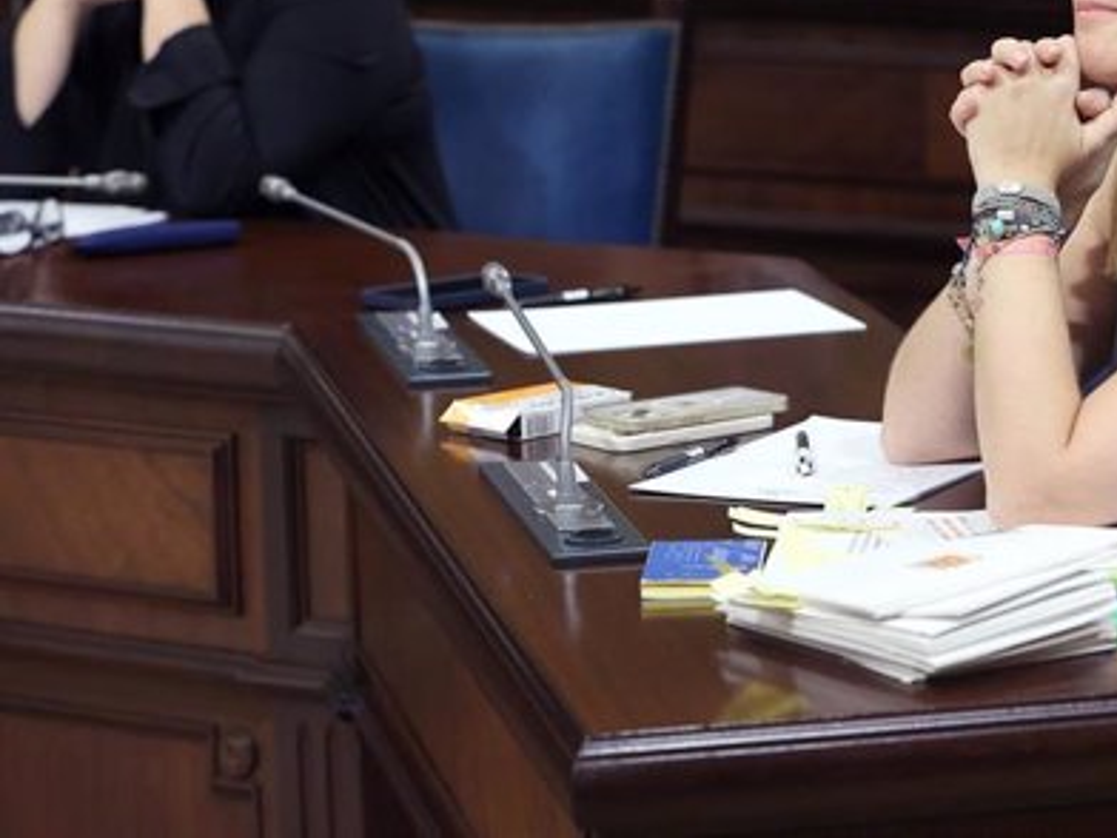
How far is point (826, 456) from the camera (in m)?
4.451
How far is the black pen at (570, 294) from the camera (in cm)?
572.6
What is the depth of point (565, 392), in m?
4.255
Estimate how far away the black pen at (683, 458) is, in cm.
457.2
